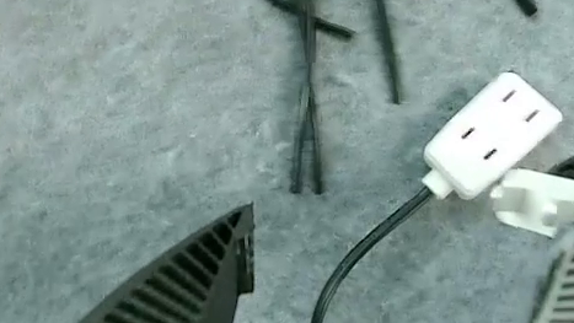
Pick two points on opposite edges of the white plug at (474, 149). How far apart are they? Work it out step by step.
Real size ≈ 5.6 cm
Edges: (431, 191), (536, 92)
Size in pixels = √((536 − 431)² + (191 − 92)²) = 144 px
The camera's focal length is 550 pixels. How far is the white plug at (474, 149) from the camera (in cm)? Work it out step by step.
Distance = focal length × real size / size in pixels = 550 × 5.6 / 144 = 21.4 cm
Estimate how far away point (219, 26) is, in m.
0.259
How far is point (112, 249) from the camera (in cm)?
25.6
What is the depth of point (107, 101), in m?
0.264
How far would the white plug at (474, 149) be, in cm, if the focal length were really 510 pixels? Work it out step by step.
Distance = focal length × real size / size in pixels = 510 × 5.6 / 144 = 19.8 cm
